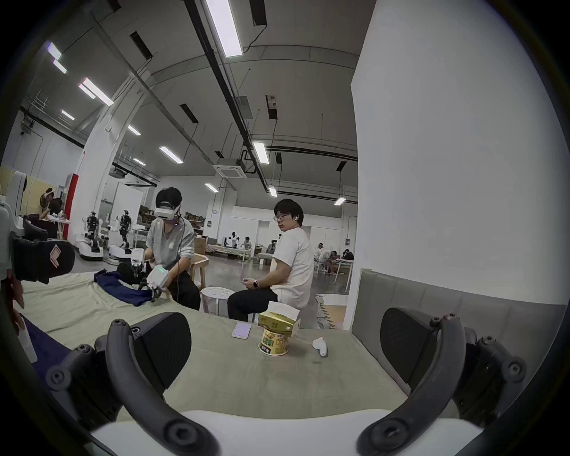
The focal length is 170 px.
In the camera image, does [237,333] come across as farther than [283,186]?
No

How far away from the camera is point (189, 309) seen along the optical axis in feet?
2.718

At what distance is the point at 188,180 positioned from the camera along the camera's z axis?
9.813 meters

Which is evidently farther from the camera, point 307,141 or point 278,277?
point 307,141

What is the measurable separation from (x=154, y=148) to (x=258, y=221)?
7.563m

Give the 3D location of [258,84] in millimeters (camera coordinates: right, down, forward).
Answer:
(-774, -4228, 3736)

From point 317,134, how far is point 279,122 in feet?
5.046

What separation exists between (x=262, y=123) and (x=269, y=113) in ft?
2.272

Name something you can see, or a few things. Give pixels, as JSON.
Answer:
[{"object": "shirt", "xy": [46, 351]}]

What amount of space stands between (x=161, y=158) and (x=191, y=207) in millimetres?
3750

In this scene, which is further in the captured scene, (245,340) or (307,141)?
(307,141)

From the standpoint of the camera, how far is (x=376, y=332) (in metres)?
0.581

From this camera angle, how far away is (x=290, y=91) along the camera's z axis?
12.957 feet

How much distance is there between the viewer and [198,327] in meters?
0.664

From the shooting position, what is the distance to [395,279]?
572mm

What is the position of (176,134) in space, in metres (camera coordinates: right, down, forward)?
(-5.028, -4.341, 5.988)

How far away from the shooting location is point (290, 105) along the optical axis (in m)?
4.603

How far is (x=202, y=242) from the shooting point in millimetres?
7350
